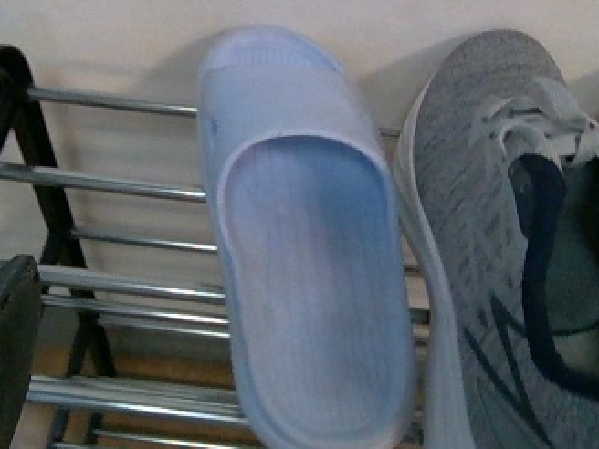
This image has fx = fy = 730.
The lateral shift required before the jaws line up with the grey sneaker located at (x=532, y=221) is 84 mm right.
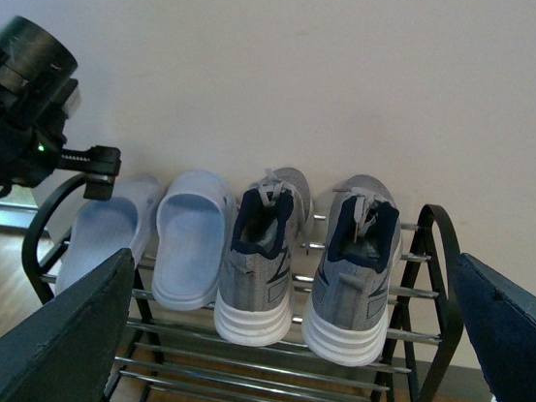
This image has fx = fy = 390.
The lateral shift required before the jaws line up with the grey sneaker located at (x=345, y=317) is 69 mm right.
